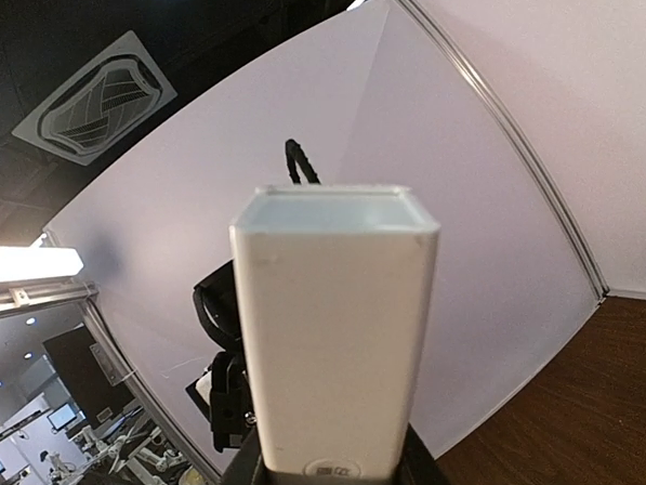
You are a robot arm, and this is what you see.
The range from the camera to point 530,411 is 602 millimetres.
The depth gap between point 580,221 and the farther point 223,41 is 1824 millimetres.
In the depth comparison of point 130,138 and point 479,63, the closer one is point 479,63.
The estimated depth of point 74,166 from the camera is 2635 millimetres.
Measured from the camera, point 342,118 is 745 millimetres away.
